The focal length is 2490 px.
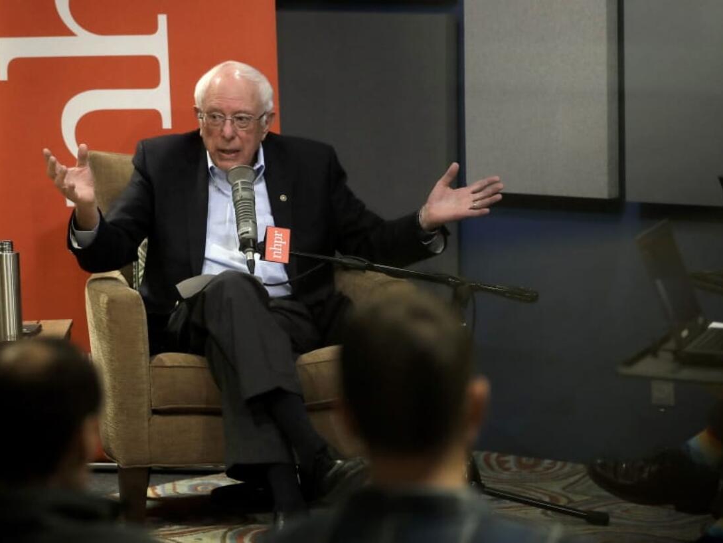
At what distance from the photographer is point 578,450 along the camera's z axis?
768 centimetres

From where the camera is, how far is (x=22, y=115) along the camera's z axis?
25.9 feet

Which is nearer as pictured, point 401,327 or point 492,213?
point 401,327

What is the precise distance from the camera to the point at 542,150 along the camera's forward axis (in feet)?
24.7

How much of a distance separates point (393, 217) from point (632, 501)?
154cm

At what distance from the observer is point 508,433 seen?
8.07 m

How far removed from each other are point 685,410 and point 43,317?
7.56 ft

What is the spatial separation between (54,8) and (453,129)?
1.33 metres

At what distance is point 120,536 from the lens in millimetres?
2189

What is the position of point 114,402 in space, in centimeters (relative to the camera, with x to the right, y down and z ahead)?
(-64, 34, 642)

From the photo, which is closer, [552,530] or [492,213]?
[552,530]

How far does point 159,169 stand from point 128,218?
0.76ft

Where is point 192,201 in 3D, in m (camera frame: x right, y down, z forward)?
(-0.48, -0.20, 7.14)

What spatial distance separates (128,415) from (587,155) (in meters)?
1.70

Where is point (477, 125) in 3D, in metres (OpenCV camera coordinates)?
(0.37, -0.46, 7.86)

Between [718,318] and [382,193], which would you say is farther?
[382,193]

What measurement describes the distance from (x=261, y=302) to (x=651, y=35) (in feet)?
4.53

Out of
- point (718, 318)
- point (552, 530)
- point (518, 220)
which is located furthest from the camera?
point (518, 220)

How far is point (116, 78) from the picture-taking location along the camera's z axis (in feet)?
25.9

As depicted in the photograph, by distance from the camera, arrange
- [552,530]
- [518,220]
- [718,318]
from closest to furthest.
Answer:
[552,530] < [718,318] < [518,220]

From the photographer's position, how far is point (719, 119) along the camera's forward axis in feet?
21.6

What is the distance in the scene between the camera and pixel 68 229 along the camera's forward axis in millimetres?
6785

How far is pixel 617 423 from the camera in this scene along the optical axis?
23.9ft
